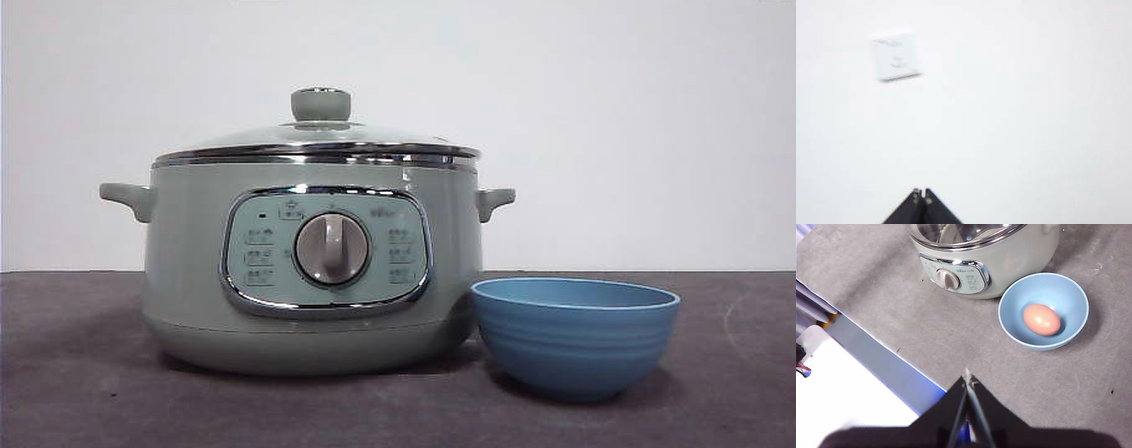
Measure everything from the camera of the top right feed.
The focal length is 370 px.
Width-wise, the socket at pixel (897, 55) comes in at 96 mm.
